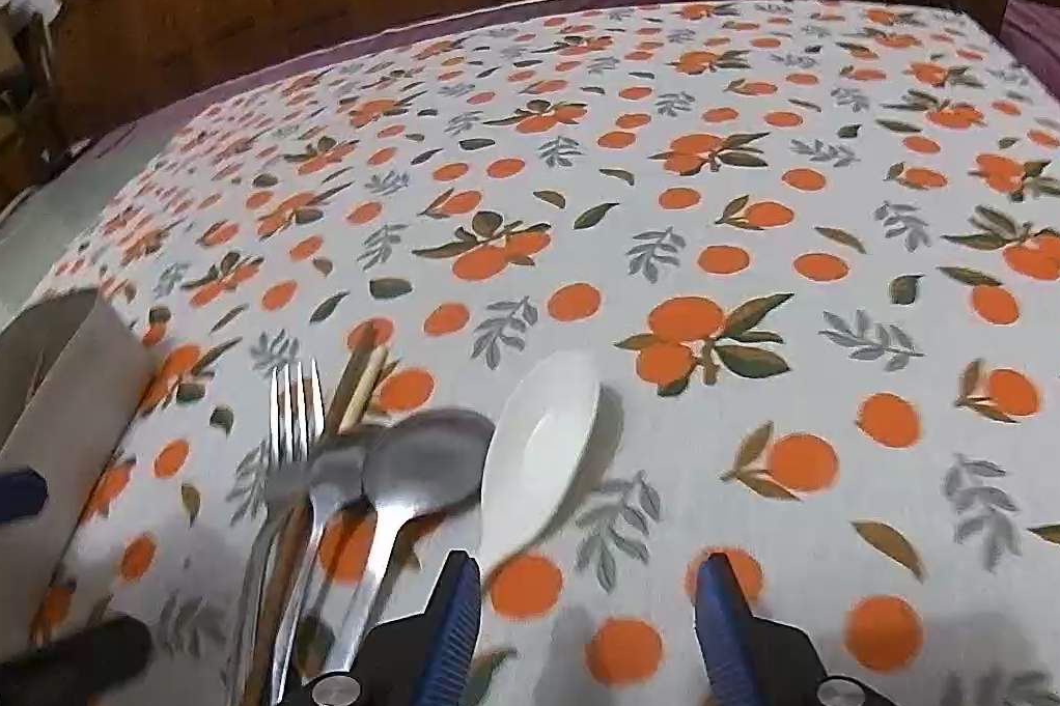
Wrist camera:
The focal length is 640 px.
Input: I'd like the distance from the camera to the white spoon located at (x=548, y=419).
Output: 19.4 centimetres
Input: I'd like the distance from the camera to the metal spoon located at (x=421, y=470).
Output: 19.6 centimetres
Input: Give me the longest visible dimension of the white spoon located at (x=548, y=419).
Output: 7.7 centimetres
